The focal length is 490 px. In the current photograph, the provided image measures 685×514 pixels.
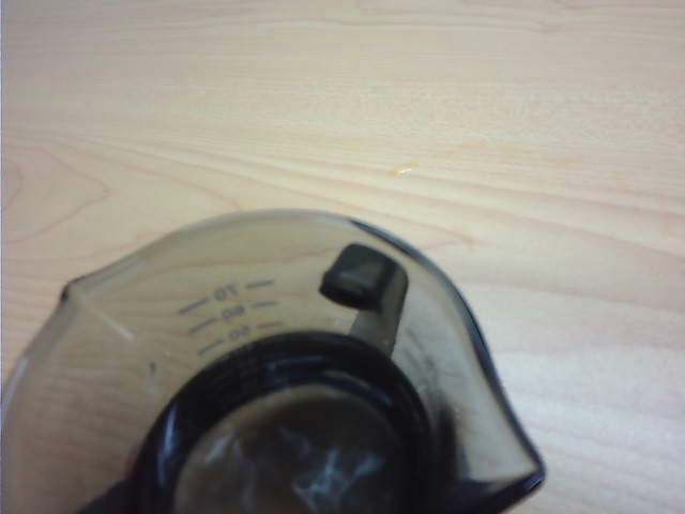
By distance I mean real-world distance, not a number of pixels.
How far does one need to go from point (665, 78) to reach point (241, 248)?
173 mm

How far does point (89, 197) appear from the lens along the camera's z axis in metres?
0.222

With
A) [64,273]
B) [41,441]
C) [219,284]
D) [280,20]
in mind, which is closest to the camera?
[41,441]

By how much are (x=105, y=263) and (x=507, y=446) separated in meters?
0.155

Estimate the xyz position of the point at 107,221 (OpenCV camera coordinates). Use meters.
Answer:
(-0.101, -0.014, 0.206)

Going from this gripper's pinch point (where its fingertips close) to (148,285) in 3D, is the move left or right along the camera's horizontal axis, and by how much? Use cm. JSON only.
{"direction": "left", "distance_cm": 6.2}

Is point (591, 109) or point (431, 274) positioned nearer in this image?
point (431, 274)

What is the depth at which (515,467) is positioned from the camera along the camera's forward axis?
107 millimetres

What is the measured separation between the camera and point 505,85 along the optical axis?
207 millimetres

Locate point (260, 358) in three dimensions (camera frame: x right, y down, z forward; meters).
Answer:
(-0.026, 0.030, 0.141)

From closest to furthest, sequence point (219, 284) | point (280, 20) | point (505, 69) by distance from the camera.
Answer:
point (219, 284) → point (505, 69) → point (280, 20)

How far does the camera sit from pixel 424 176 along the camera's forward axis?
0.179m

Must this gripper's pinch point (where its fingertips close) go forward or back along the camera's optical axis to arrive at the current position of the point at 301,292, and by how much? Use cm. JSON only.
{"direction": "forward", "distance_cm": 5.8}

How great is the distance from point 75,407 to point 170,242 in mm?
67

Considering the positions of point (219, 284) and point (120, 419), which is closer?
point (120, 419)

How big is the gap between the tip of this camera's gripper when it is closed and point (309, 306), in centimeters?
5.8

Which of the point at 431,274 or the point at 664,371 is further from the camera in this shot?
the point at 431,274

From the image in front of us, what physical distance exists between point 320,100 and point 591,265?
149mm

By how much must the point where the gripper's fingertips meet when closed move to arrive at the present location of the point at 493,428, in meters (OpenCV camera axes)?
(0.043, 0.003, 0.018)

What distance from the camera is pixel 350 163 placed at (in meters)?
0.195

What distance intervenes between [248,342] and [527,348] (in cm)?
7.9

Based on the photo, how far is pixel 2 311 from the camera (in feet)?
0.596

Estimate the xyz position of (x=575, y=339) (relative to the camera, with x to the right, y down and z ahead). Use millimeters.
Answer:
(57, 21, 124)

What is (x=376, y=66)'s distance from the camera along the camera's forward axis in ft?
0.802

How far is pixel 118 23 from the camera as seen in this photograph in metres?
0.392

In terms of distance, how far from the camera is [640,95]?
7.19 inches

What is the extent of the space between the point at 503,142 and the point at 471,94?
0.038 meters
